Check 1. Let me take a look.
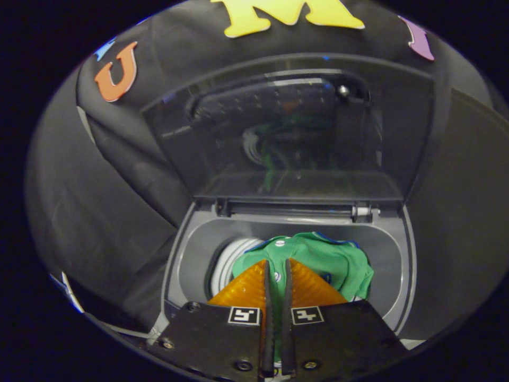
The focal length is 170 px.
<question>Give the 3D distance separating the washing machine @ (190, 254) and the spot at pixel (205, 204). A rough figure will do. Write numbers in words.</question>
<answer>Ten centimetres.</answer>
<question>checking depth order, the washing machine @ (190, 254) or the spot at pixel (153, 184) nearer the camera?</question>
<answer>The washing machine @ (190, 254).</answer>
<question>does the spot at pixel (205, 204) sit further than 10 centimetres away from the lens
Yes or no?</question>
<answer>Yes.</answer>
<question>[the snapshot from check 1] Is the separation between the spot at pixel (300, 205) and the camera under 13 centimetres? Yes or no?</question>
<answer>No.</answer>
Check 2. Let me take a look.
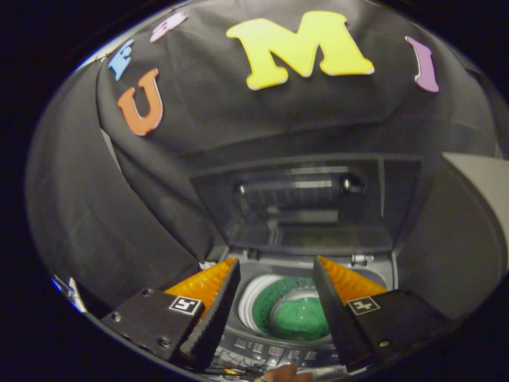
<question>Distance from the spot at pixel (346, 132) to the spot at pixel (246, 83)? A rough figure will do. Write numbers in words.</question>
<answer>Thirty-three centimetres.</answer>
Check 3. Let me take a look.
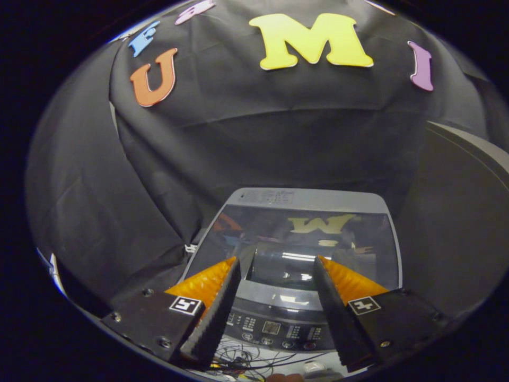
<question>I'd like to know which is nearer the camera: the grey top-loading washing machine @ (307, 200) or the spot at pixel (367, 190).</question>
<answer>The grey top-loading washing machine @ (307, 200).</answer>
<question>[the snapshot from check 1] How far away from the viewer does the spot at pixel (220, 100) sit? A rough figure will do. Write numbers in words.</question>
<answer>Sixteen centimetres.</answer>
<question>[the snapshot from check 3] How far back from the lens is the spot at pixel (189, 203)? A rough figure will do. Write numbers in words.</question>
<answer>Ninety centimetres.</answer>
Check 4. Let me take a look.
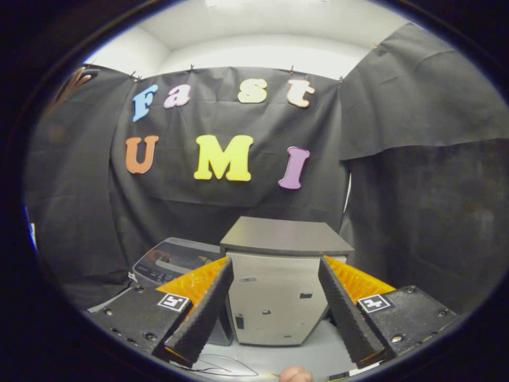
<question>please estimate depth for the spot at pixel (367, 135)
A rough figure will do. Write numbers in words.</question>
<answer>Fifty-seven centimetres.</answer>
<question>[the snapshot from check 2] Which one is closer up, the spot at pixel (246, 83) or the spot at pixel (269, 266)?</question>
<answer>The spot at pixel (269, 266).</answer>
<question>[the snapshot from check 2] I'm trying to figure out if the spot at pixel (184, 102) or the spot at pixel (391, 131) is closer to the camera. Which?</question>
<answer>The spot at pixel (391, 131).</answer>
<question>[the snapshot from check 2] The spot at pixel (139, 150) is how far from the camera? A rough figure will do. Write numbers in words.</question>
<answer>Sixty-five centimetres.</answer>
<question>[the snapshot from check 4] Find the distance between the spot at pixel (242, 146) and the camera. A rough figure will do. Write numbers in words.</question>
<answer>Ninety-four centimetres.</answer>
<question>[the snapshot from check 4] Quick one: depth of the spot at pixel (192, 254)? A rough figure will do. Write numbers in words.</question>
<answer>Seventy centimetres.</answer>
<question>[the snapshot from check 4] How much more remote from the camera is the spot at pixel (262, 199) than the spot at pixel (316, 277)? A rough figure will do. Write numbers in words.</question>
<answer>Sixty-one centimetres.</answer>
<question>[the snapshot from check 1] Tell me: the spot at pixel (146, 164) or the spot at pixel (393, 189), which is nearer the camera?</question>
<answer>The spot at pixel (393, 189).</answer>
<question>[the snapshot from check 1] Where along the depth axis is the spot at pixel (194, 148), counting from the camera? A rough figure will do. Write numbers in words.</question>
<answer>Twenty-two centimetres.</answer>
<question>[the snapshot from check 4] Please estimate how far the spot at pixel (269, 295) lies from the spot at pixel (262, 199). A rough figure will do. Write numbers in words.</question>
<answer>Sixty-five centimetres.</answer>
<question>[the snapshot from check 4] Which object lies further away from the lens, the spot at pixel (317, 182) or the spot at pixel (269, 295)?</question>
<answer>The spot at pixel (317, 182).</answer>
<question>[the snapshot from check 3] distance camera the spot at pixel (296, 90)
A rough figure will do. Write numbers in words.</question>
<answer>Forty-two centimetres.</answer>
